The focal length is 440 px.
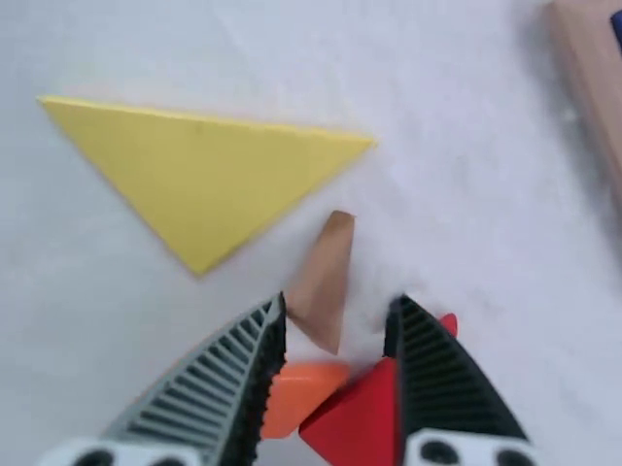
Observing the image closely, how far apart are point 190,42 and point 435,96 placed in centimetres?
7.0

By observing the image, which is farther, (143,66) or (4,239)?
(4,239)

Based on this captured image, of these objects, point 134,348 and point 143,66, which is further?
point 134,348

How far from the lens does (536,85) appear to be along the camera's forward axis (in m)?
0.116

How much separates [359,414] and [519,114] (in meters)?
0.105

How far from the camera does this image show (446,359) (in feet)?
0.329

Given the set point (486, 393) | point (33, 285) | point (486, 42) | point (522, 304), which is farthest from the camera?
point (33, 285)

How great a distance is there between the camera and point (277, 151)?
0.126m

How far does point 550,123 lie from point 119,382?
0.170m

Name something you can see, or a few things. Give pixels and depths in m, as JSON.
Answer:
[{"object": "yellow triangle", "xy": [199, 175], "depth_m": 0.131}]

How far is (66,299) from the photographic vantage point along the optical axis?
0.160 metres

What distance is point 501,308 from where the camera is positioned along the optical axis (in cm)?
13.7

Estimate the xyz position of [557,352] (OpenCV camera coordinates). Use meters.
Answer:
(0.078, 0.038, 0.139)

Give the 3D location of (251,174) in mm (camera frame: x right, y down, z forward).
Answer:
(-18, -18, 128)

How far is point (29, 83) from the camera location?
0.135 metres

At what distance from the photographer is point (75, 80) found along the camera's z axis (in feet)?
0.437

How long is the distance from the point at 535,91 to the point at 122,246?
13.4 centimetres

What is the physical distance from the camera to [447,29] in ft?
0.376
